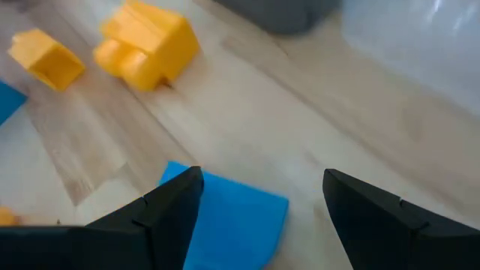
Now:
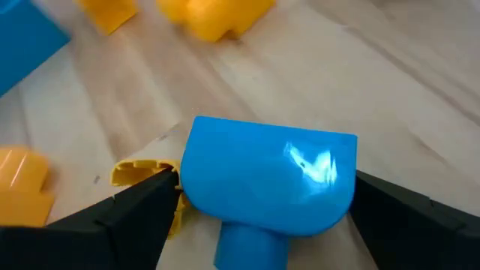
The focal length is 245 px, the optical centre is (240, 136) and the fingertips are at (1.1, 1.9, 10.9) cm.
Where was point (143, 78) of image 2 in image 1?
[93, 127]
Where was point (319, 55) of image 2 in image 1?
[236, 92]
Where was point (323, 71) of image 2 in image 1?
[240, 106]
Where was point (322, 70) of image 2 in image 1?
[239, 105]
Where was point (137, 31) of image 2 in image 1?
[85, 86]
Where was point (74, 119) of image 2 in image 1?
[36, 171]
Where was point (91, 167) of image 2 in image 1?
[54, 211]
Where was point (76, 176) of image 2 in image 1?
[42, 221]
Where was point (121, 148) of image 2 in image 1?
[78, 192]
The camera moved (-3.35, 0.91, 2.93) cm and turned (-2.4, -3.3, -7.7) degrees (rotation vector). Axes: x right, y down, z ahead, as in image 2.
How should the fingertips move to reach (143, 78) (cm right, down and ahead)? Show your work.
Match in image 1: (93, 127)
Lens distortion: small
Corrected for the turn = (93, 127) rotated by (2.4, 3.3, 7.7) degrees = (114, 99)
Disparity in x = 114 − 143 = -29 px
Pixels from centre = 114 − 240 = -126 px
Depth = (focal length × move right − pixels from centre × move ahead) / disparity = (245 × (-3.35) − (-126) × 2.93) / (-29) = (-820.75 − (-369.18)) / (-29) = -451.57 / (-29) = 15.6 cm
Right of the camera = (x − centre x) × depth / focal length = (143 − 240) × 15.6 / 245 = -6.2 cm
Down from the camera = (y − centre y) × depth / focal length = (78 − 136) × 15.6 / 245 = -3.7 cm
Offset = (right, down, depth) − fingertips = (-6.2, -3.7, 15.6) − (1.1, 1.9, 10.9) = (-7.3, -5.6, 4.7) cm
Between the fingers? no
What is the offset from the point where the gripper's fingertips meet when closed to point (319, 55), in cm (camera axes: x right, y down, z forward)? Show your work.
Match in image 1: (236, 92)
Lens distortion: small
Corrected for the turn = (236, 92) rotated by (2.4, 3.3, 7.7) degrees = (257, 82)
Disparity in x = 257 − 319 = -62 px
Pixels from centre = 257 − 240 = 17 px
Depth = (focal length × move right − pixels from centre × move ahead) / disparity = (245 × (-3.35) − 17 × 2.93) / (-62) = (-820.75 − 49.81) / (-62) = -870.56 / (-62) = 14.0 cm
Right of the camera = (x − centre x) × depth / focal length = (319 − 240) × 14.0 / 245 = 4.5 cm
Down from the camera = (y − centre y) × depth / focal length = (55 − 136) × 14.0 / 245 = -4.6 cm
Offset = (right, down, depth) − fingertips = (4.5, -4.6, 14.0) − (1.1, 1.9, 10.9) = (3.4, -6.5, 3.1) cm
Between the fingers? no
